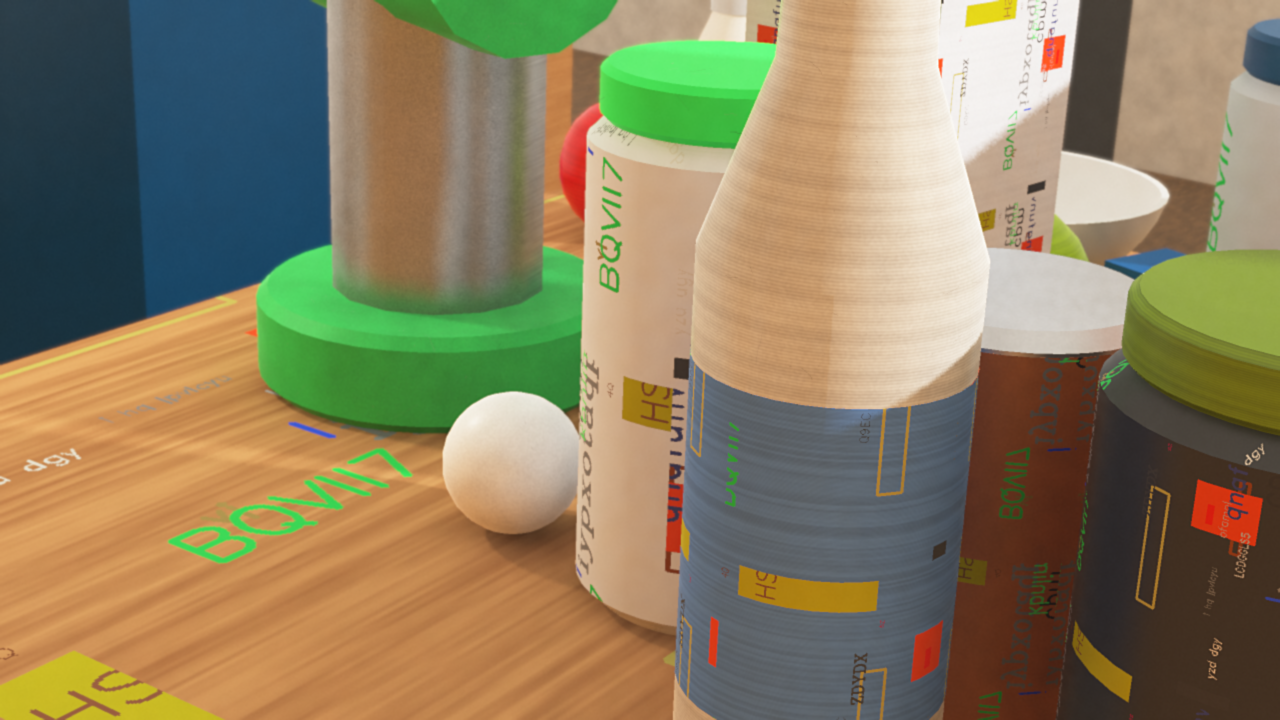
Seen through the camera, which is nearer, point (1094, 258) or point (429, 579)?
point (429, 579)

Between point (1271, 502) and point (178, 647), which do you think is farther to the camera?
point (178, 647)

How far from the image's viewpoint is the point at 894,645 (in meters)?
0.39

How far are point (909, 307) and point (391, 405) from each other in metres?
0.31

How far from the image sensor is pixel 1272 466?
0.34 m

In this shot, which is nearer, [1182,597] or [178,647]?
[1182,597]

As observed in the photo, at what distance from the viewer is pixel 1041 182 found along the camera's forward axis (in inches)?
23.01

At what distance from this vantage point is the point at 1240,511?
0.34 metres

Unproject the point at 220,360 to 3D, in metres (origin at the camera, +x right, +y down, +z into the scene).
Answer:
(-0.157, 0.000, 0.708)

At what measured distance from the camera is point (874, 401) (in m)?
0.37

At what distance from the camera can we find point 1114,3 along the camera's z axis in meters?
3.71

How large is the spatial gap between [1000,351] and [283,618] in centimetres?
21.4

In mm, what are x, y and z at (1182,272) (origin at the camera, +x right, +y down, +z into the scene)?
(111, -18, 386)

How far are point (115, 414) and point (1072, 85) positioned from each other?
10.435 ft

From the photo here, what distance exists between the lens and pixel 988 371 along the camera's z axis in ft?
1.41

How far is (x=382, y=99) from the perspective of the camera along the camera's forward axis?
0.64 m

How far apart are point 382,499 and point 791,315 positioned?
26.3cm
